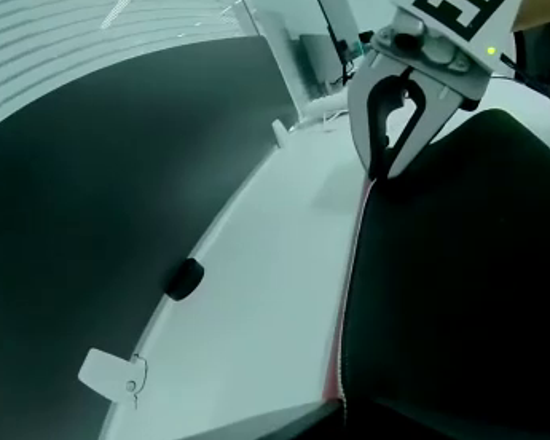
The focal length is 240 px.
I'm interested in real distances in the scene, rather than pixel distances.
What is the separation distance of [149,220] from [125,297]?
8.7 cm

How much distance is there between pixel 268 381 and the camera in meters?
0.14

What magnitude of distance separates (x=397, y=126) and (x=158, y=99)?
1.179 ft

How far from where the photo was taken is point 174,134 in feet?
1.07

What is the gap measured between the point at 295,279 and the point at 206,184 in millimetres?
219

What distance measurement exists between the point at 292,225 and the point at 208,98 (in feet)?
0.86

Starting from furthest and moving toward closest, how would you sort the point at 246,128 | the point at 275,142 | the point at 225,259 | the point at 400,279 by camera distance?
1. the point at 275,142
2. the point at 246,128
3. the point at 225,259
4. the point at 400,279

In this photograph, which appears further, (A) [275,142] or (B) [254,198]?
(A) [275,142]

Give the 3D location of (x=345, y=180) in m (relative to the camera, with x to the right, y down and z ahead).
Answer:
(0.087, -0.052, 0.306)

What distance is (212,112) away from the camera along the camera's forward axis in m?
0.40

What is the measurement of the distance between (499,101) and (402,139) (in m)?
0.38

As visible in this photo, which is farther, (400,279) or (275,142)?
(275,142)

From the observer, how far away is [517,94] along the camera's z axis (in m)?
0.34

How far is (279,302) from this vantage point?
195 mm

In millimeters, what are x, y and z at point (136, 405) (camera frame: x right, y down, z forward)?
(-143, 160, 180)

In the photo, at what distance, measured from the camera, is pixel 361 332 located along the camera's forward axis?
126 millimetres

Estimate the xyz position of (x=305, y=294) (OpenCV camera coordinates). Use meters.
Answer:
(0.023, 0.059, 0.188)

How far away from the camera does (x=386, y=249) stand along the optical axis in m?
0.16

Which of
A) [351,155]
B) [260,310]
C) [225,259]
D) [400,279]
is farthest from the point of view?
[351,155]

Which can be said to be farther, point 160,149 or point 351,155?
point 351,155

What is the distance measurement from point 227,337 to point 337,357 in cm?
10.3

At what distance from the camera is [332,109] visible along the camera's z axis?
1.932 ft

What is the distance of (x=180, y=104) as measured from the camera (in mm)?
341
